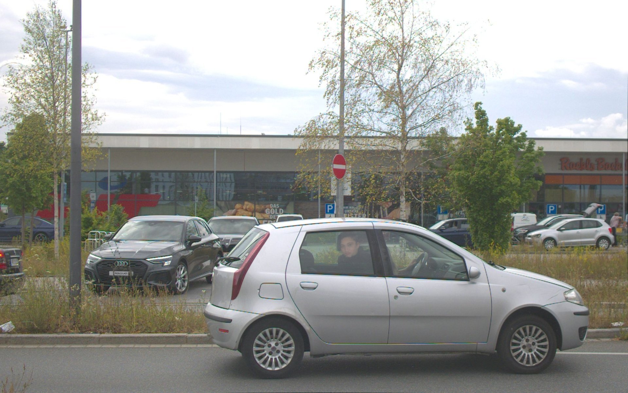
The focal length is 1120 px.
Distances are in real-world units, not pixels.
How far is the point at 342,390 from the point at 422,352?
0.99 m

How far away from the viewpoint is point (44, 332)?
12873mm

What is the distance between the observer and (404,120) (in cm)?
2640

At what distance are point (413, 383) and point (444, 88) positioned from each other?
722 inches

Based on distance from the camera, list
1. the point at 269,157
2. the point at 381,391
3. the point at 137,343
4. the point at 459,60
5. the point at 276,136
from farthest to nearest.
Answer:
the point at 269,157, the point at 276,136, the point at 459,60, the point at 137,343, the point at 381,391

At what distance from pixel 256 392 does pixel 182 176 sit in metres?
63.3

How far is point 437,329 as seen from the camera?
10.5 meters

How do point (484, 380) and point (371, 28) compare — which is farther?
point (371, 28)

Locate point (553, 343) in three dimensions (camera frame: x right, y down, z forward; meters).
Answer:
(2.33, 1.44, 10.81)

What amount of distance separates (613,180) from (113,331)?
6539 cm

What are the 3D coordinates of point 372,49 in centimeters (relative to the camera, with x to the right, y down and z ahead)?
(152, -354, 2806)

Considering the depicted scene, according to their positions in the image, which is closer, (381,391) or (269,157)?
(381,391)

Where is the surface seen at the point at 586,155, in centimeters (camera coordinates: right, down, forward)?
(1822, -245, 7423)

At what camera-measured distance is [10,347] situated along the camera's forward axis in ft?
40.8

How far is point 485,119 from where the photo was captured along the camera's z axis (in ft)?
107

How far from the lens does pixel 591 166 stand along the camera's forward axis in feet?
243

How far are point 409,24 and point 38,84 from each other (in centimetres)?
944

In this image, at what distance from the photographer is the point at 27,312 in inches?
522

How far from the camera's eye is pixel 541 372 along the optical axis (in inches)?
434

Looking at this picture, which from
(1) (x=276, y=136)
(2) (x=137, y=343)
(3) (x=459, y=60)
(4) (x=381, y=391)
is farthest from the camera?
(1) (x=276, y=136)

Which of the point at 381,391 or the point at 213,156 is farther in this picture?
the point at 213,156

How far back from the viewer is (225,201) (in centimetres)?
7261

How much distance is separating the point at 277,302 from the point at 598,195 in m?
66.9
